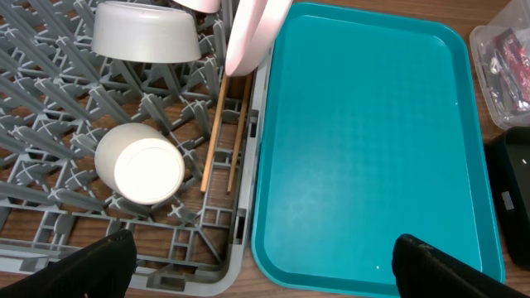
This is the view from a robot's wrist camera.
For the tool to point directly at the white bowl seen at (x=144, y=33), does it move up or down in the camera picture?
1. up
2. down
1.
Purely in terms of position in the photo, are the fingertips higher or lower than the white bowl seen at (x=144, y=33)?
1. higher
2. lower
2.
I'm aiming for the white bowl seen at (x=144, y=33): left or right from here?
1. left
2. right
1.
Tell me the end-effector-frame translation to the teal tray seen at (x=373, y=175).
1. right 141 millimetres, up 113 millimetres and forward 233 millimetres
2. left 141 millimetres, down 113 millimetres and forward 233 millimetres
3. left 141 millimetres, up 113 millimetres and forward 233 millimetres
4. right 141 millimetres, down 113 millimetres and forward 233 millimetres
4.
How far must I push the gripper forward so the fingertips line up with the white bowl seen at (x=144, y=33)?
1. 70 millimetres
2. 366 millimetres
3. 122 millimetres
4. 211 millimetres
4.
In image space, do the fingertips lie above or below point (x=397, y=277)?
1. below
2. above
2.
